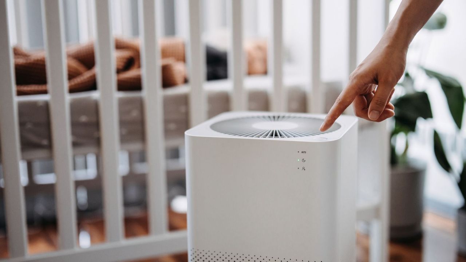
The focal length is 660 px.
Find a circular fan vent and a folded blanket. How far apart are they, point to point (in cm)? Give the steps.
Circular fan vent: at (272, 127), depth ≈ 117.8 cm
Folded blanket: at (87, 67), depth ≈ 157.7 cm
Offset in the image plane ≈ 44.5 cm
Depth offset = 157.7 − 117.8 = 39.9 cm
Total distance = √(offset in the image plane² + depth offset²) = √(44.5² + 39.9²) = 59.8 cm
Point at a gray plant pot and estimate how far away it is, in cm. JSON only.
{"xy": [407, 200], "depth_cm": 179.8}
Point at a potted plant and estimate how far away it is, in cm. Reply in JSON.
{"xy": [405, 165], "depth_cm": 183.7}
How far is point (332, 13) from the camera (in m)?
1.781
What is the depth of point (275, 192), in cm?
110.1
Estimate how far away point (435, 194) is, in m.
2.025
